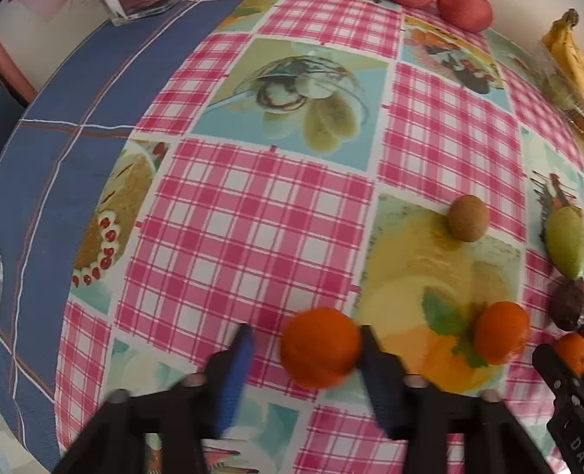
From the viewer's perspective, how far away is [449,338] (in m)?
0.120

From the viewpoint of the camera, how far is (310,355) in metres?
0.097

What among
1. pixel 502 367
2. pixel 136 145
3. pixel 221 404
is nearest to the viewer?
pixel 221 404

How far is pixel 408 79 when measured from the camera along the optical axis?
6.57 inches

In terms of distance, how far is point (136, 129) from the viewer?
0.159 meters

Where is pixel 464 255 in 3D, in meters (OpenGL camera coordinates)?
(0.101, -0.009, -0.132)

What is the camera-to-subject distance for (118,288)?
0.424ft

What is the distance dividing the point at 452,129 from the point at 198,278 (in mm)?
193

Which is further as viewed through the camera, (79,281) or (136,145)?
(136,145)

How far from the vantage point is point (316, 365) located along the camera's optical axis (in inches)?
3.78

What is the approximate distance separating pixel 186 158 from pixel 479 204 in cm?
17.2

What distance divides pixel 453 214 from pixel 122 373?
209 mm

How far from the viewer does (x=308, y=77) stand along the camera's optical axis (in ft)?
0.545

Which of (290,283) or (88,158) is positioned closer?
(290,283)

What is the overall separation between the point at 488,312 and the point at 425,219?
2.52 inches

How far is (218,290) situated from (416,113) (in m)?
0.171

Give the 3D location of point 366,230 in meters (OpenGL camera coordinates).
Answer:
(0.039, 0.003, -0.136)

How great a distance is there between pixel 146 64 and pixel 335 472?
1.129 ft

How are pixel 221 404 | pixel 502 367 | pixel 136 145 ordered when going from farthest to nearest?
pixel 136 145 → pixel 502 367 → pixel 221 404

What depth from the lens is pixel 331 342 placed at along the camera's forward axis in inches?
3.80

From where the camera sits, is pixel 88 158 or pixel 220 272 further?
pixel 88 158

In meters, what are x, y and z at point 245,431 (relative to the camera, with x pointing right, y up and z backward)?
(-0.025, -0.099, -0.108)

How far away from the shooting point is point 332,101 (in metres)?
0.160
